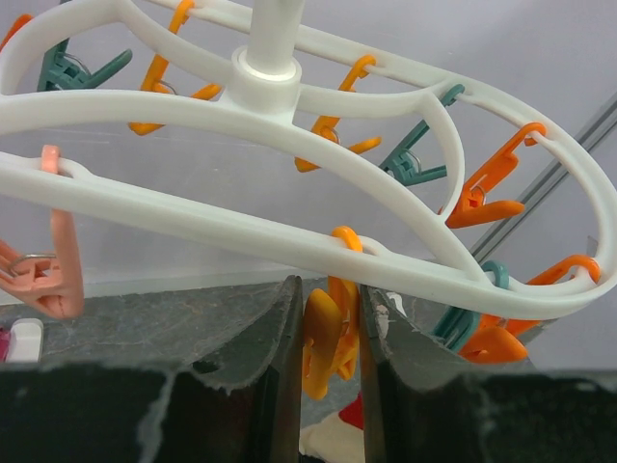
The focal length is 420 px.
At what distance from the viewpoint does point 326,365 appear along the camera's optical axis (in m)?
0.14

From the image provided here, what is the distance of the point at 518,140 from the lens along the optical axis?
19.2 centimetres

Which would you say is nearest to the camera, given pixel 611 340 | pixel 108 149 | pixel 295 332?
pixel 295 332

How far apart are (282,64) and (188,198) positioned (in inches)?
16.22

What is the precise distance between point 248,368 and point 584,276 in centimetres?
12.3

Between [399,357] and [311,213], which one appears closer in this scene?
[399,357]

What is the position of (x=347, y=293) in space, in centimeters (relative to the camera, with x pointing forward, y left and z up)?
(12.6, -1.2, -1.9)

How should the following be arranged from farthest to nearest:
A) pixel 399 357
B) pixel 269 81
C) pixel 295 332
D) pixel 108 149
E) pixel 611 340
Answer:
pixel 611 340 > pixel 108 149 > pixel 269 81 > pixel 295 332 > pixel 399 357

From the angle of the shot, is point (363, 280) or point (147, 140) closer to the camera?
point (363, 280)

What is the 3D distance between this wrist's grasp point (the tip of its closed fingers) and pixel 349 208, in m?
0.50

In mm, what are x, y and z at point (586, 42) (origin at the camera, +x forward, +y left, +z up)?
(523, -368, 250)

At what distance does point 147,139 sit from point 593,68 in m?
0.60

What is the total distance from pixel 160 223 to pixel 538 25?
0.55 m

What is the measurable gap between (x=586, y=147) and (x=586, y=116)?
0.175 ft

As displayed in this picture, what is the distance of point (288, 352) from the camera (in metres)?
0.09

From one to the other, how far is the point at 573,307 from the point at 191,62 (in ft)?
0.53

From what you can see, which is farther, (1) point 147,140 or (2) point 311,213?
(2) point 311,213

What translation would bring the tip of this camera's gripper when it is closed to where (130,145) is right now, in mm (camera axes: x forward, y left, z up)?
(300, 194, 109)

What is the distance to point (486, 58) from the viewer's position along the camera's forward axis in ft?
1.63

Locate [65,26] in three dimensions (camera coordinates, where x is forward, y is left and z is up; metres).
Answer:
(0.166, 0.093, 0.079)

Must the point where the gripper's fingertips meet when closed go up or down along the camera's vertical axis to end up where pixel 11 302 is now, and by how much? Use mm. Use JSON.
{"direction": "down", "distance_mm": 67}

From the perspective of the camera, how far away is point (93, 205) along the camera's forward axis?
0.358 ft

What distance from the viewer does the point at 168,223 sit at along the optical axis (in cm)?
11.3

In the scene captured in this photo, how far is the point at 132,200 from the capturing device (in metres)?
0.11

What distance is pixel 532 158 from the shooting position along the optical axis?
27.16 inches

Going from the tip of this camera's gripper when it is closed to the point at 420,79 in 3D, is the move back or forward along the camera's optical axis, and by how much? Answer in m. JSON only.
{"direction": "forward", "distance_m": 0.047}

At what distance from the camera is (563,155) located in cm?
18.3
